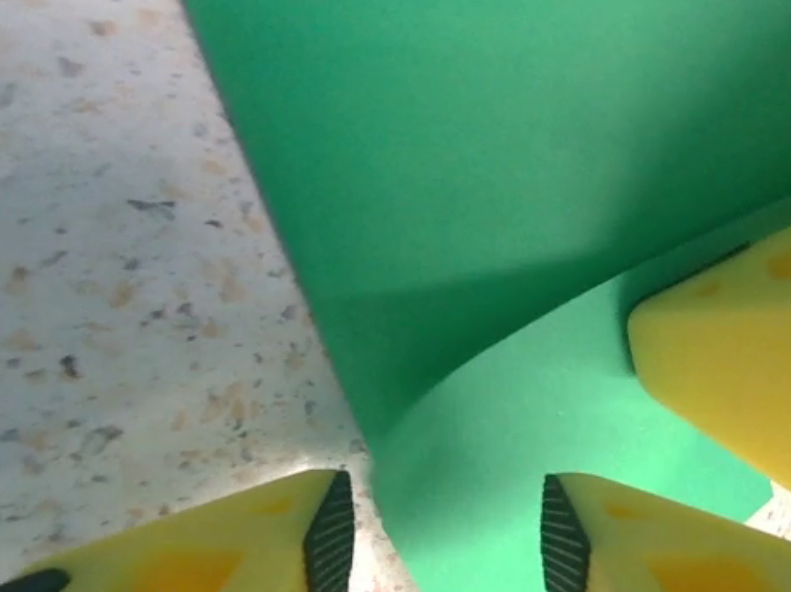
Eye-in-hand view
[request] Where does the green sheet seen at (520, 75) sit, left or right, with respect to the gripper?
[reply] Right.
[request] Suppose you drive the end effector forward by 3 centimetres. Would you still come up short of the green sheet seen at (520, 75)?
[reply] Yes.
